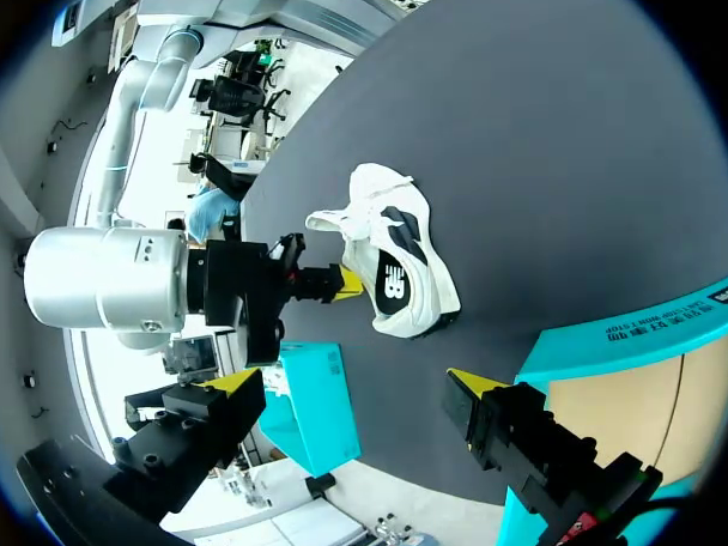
Estimate the distance that separates the surface at (165, 184) and the surface at (559, 344). [cm]
=> 399.1 cm
Camera distance of the surface at (424, 274), in cm?
=> 31.1 cm
Does the surface at (165, 184) lie beyond 150 cm of the camera? Write 1 for yes and 0 for no.
=> 1
Looking at this photo, what's the depth of the surface at (408, 123), in cm?
=> 37.9 cm
Okay, how far behind the surface at (559, 344) does the surface at (278, 452) sit, in cm?
=> 239.5 cm
Would you say the surface at (285, 469) is behind the surface at (410, 157), depth-wise, from the camera's view? Write 1 for yes and 0 for no.
=> 1
